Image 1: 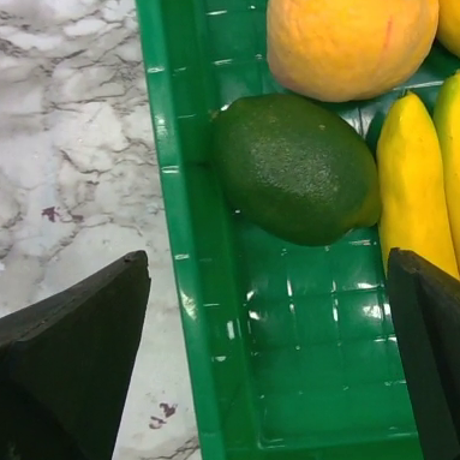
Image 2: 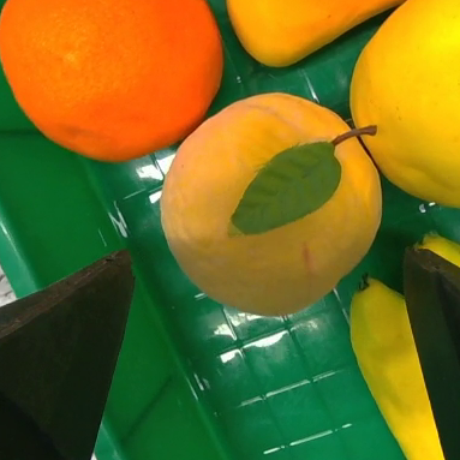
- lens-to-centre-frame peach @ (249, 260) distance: 14 centimeters
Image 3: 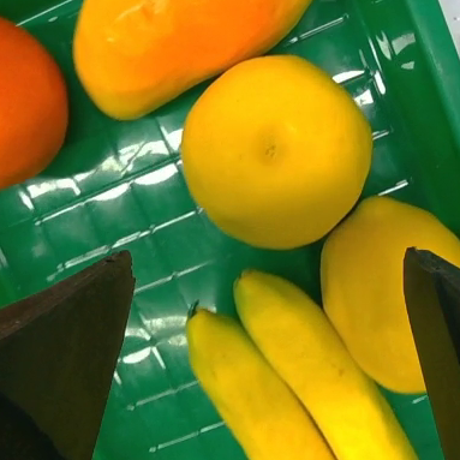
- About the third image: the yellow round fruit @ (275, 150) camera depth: 16 centimeters
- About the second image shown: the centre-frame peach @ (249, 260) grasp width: 7 centimeters
